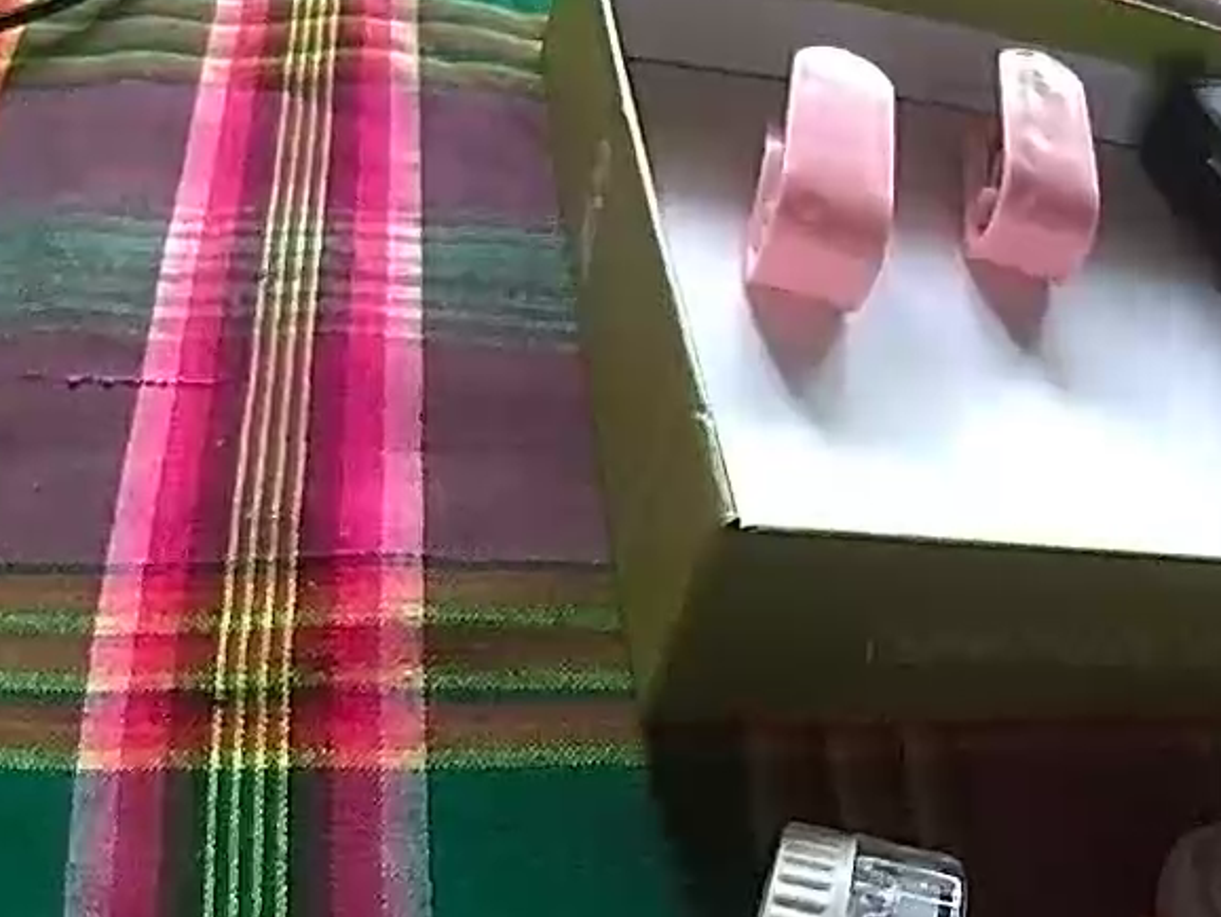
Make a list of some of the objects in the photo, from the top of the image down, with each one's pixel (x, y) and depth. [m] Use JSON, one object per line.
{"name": "pink tape roll", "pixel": [1034, 201], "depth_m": 0.203}
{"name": "pink tape roll", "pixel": [818, 227], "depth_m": 0.182}

